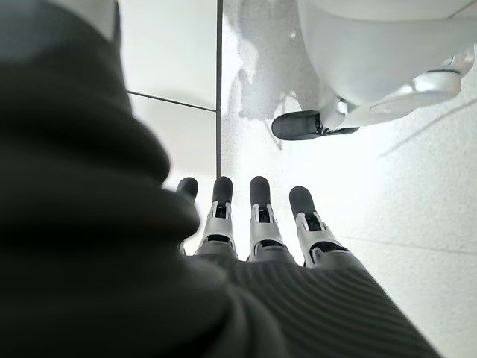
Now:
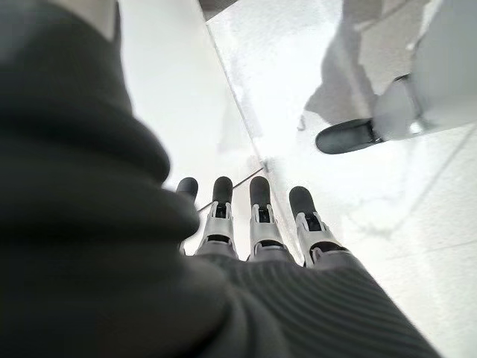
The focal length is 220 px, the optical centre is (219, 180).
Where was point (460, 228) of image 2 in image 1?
[350, 233]
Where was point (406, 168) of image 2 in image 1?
[330, 169]
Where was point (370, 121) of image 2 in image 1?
[319, 113]
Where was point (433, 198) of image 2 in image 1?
[340, 201]
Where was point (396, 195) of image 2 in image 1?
[313, 189]
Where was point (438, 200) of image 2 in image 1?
[343, 204]
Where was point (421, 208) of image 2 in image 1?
[327, 206]
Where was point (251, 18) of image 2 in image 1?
out of view
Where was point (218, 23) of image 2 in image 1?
out of view
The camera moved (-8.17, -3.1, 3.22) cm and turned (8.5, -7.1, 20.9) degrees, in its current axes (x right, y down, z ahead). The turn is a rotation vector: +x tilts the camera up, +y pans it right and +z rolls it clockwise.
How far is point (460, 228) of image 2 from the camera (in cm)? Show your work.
Same point in image 1: (350, 233)
Lens distortion: too large to triangulate
Depth by eye ≈ 44.1 cm
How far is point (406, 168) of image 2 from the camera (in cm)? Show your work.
Same point in image 1: (330, 169)
Lens distortion: small
Corrected for the turn = (330, 169) rotated by (-8.5, 7.1, -20.9) degrees = (358, 155)
Disparity in x = 358 − 406 = -48 px
Pixels from centre = 358 − 219 = 139 px
Depth = (focal length × move right − pixels from centre × move ahead) ÷ disparity = (220 × (-8.17) − 139 × 3.22) ÷ (-48) = (-1797.4 − 447.58) ÷ (-48) = -2244.98 ÷ (-48) = 46.8 cm
